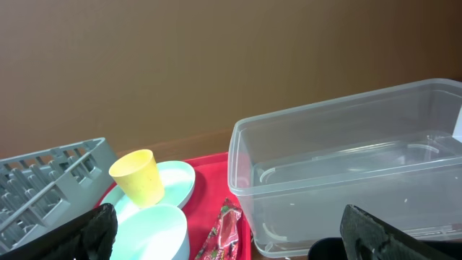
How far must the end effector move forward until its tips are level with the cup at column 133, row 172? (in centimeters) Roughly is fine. 23
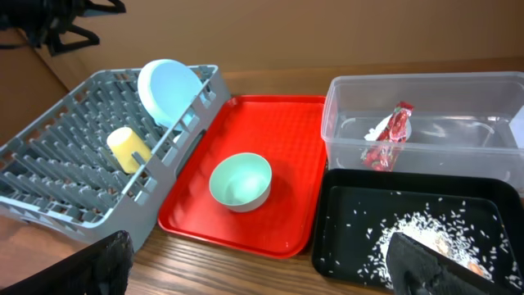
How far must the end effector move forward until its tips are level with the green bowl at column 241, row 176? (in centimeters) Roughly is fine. 39
